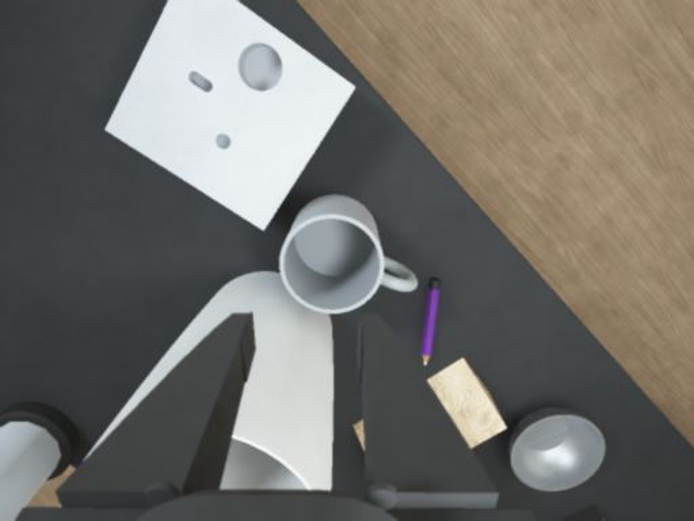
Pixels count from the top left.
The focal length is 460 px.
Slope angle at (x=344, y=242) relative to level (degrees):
0
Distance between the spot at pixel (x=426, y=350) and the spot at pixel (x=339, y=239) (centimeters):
14
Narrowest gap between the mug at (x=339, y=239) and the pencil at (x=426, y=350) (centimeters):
3
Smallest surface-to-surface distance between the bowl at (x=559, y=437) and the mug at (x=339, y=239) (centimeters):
19
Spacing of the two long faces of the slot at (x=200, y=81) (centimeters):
1
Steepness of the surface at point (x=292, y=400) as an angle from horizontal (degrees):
89
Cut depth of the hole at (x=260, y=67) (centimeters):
2
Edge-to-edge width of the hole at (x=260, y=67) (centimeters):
3
